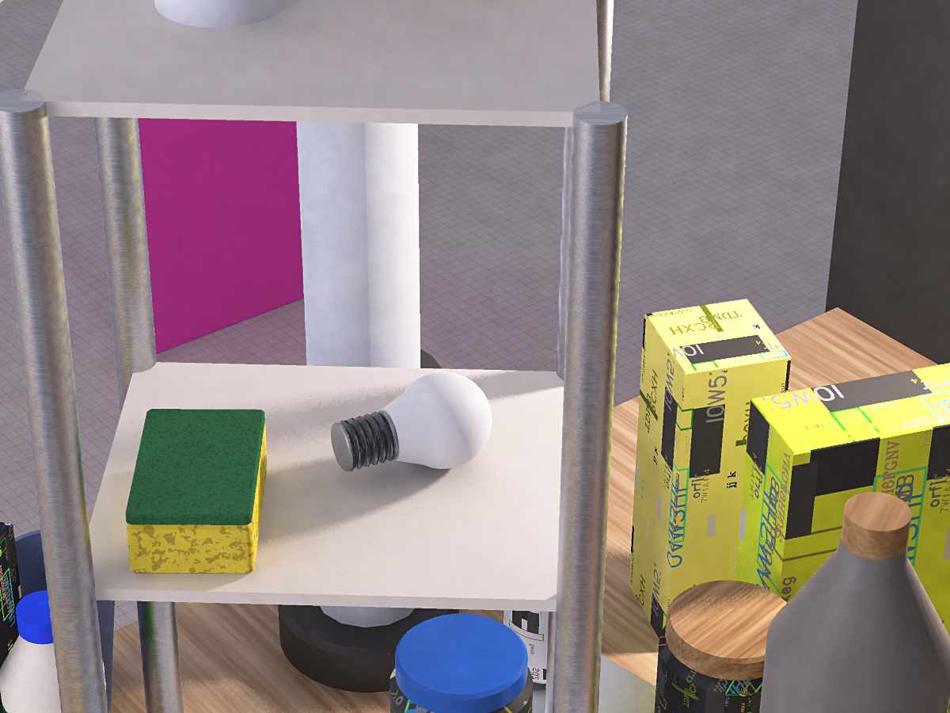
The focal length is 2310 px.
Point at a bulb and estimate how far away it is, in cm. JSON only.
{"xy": [419, 426], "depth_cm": 112.7}
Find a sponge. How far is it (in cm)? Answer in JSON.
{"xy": [197, 492], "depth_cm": 107.8}
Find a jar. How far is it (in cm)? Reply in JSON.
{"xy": [715, 648], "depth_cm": 122.4}
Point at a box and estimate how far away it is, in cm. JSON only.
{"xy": [695, 444], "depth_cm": 135.8}
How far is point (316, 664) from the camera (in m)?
1.399
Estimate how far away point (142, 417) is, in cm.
119.3
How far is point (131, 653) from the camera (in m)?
1.433
